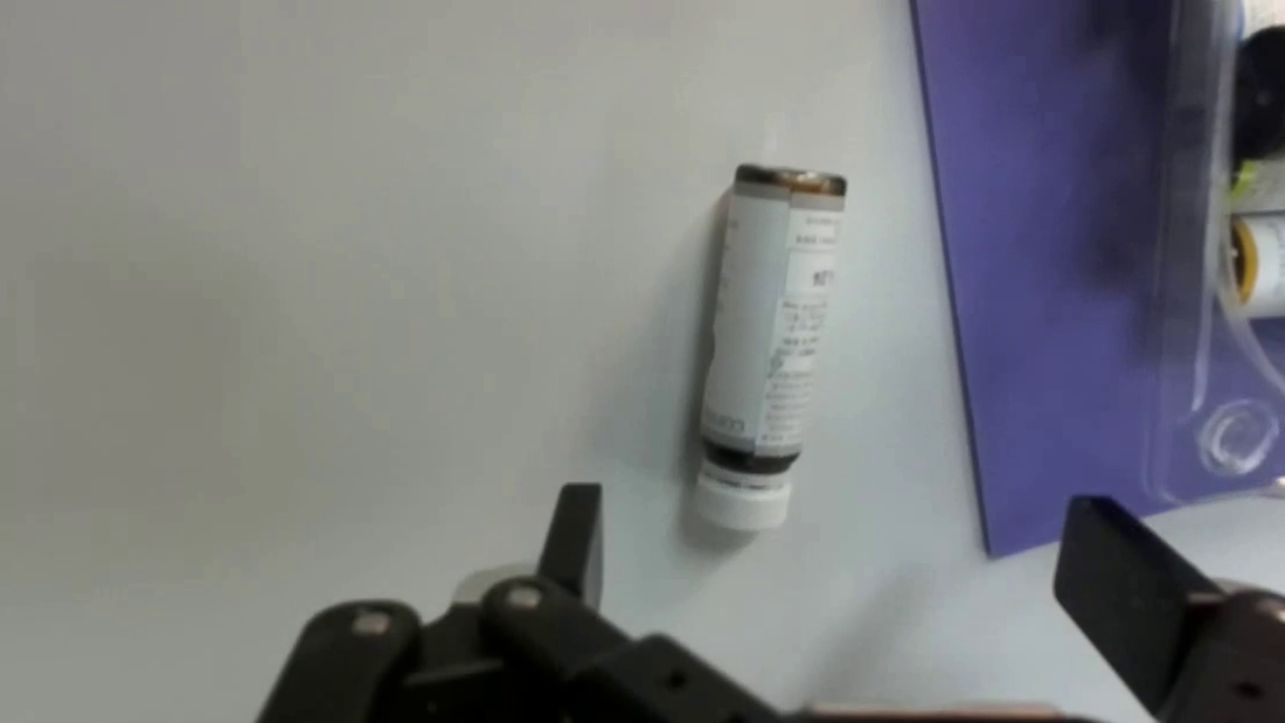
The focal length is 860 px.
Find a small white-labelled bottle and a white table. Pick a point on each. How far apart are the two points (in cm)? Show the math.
Small white-labelled bottle: at (773, 320), depth ≈ 17.6 cm
White table: at (272, 349), depth ≈ 18.8 cm
Gap across the image ≈ 10.9 cm
Depth gap = 18.8 - 17.6 = 1.2 cm
Straight-line distance = sqrt(gap across the image^2 + depth gap^2) = sqrt(10.9^2 + 1.2^2) = 11.0 cm
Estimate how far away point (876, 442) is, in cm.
21.3
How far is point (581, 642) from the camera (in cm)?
10.4
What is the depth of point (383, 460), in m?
0.198
